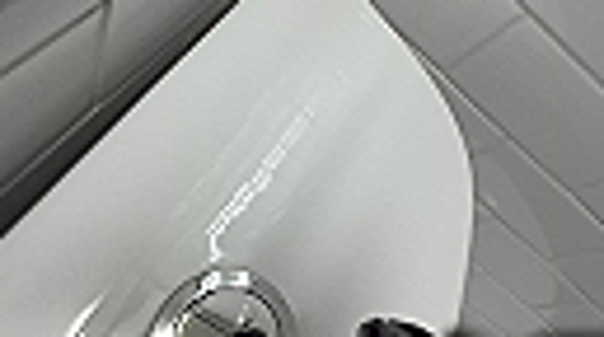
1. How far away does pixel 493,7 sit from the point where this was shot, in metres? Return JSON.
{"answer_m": 0.300}
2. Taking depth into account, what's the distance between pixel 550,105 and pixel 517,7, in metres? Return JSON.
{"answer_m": 0.084}
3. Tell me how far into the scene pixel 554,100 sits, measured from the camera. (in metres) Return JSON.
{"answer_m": 0.319}
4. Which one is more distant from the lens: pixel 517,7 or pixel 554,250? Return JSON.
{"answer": "pixel 554,250"}
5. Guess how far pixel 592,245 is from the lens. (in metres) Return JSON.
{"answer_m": 0.386}
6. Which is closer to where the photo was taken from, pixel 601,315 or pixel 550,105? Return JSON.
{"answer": "pixel 550,105"}
